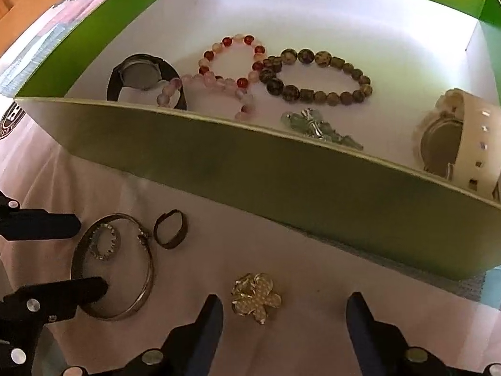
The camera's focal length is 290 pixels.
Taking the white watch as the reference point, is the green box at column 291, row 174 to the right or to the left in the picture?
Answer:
left
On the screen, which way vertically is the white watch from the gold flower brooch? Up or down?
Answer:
up
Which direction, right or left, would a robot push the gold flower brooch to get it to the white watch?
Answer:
right
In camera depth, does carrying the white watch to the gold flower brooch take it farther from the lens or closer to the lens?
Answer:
farther
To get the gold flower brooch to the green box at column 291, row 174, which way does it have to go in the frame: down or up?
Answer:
up
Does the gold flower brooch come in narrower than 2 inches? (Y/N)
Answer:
Y
